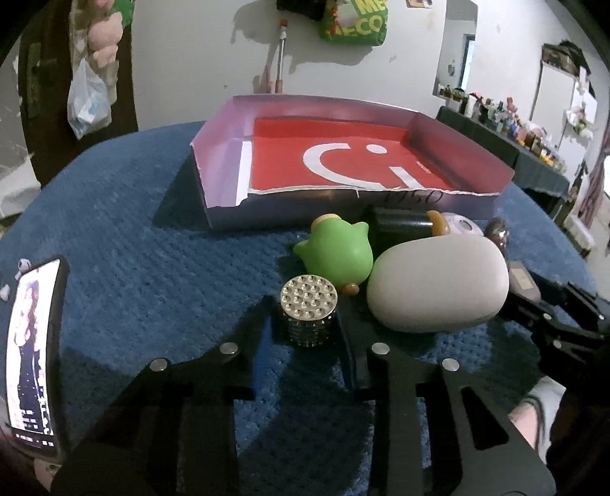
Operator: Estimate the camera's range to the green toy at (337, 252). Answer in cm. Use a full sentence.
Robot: From the viewpoint of this photo, the green toy at (337, 252) is 12.5 cm away.
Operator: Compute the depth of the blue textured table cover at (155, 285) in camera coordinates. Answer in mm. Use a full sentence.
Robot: Relative to the camera, the blue textured table cover at (155, 285) sits at a depth of 128 mm.
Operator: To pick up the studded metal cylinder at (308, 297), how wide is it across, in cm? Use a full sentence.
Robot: The studded metal cylinder at (308, 297) is roughly 2.3 cm across.
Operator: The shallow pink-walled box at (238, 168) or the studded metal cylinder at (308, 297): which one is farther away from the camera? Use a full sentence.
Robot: Looking at the shallow pink-walled box at (238, 168) and the studded metal cylinder at (308, 297), the one further back is the shallow pink-walled box.
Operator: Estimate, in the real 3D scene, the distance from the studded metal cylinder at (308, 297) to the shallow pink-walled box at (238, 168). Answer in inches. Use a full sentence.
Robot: Going straight from the studded metal cylinder at (308, 297) to the shallow pink-walled box at (238, 168) covers 7.6 in.
